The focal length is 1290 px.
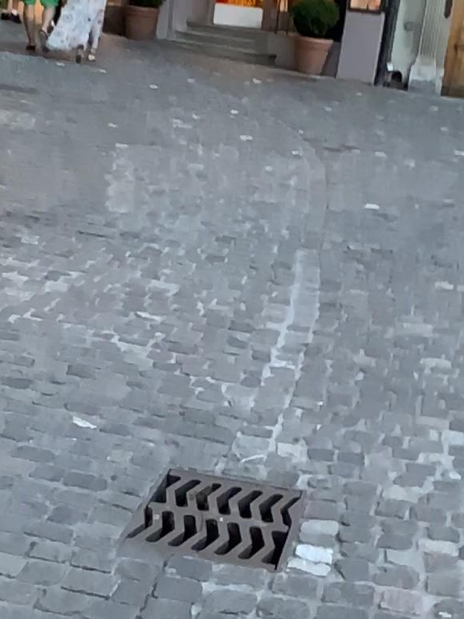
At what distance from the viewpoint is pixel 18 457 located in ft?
10.8

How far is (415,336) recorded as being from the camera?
4840mm

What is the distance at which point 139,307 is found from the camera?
481 cm

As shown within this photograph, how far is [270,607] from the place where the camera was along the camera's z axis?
8.85 feet

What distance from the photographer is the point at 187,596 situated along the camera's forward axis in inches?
107

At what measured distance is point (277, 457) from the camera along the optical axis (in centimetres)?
357

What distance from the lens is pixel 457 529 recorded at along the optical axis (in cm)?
320

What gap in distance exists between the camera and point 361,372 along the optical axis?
4.39 meters
